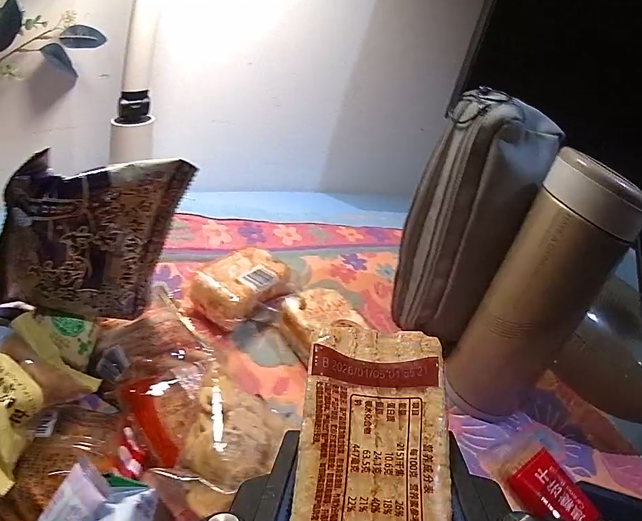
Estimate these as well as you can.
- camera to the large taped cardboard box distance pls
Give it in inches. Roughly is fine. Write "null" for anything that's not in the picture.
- null
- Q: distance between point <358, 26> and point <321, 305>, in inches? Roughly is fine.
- 15 inches
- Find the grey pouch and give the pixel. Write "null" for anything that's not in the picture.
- <468, 216>
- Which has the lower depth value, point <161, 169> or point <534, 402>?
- point <161, 169>
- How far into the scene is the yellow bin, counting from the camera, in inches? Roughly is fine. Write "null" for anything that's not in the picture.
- null
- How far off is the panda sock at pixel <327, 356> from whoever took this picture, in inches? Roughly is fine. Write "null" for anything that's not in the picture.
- null
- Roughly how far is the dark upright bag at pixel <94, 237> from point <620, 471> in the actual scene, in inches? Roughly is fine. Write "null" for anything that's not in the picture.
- 16 inches
